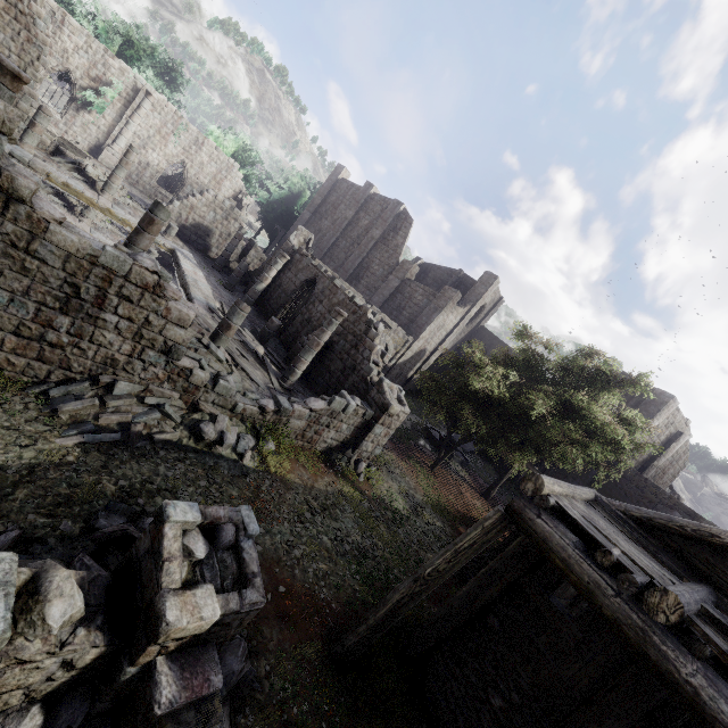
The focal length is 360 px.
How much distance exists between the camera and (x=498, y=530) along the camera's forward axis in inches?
258

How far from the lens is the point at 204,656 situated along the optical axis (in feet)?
14.2

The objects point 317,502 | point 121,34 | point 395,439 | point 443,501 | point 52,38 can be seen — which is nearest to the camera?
point 317,502

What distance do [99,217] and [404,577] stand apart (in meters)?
20.5

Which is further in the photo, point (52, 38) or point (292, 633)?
point (52, 38)

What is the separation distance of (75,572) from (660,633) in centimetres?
712

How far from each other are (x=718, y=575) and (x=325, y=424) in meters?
10.4

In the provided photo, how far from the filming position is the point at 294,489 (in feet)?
35.9

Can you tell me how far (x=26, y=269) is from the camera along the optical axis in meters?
6.82

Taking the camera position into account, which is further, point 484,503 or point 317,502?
point 484,503

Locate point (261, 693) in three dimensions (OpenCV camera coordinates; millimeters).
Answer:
(-1657, 5301, 5859)

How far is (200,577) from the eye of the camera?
14.7 ft

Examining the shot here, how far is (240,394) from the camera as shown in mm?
11891

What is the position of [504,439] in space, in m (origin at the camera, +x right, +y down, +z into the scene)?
(7.69, 4.14, 19.94)

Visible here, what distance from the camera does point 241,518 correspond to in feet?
17.3

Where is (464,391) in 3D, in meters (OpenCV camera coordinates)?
(5.91, 1.64, 21.36)

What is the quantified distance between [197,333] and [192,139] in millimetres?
27750

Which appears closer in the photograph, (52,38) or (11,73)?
(11,73)

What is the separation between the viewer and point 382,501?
14047 millimetres

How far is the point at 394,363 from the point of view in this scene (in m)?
31.0

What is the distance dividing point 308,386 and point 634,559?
550 inches

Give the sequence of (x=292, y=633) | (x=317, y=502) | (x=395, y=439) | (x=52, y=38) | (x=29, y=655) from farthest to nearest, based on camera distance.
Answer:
1. (x=52, y=38)
2. (x=395, y=439)
3. (x=317, y=502)
4. (x=292, y=633)
5. (x=29, y=655)

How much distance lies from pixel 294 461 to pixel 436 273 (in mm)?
34312
